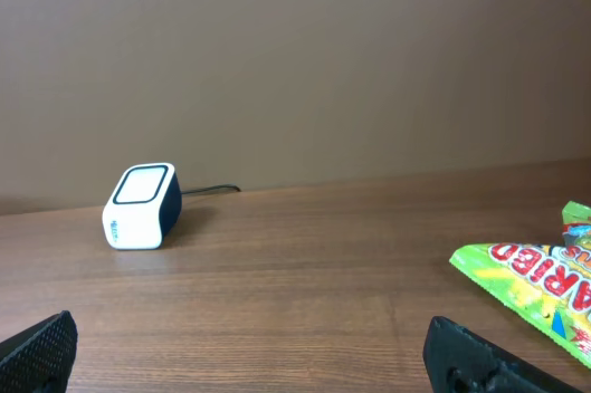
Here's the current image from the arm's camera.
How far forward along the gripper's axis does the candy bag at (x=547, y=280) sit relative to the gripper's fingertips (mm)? 171 mm
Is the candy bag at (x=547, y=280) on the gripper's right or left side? right
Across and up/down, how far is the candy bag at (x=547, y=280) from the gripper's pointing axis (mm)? 244 mm right, 112 mm down
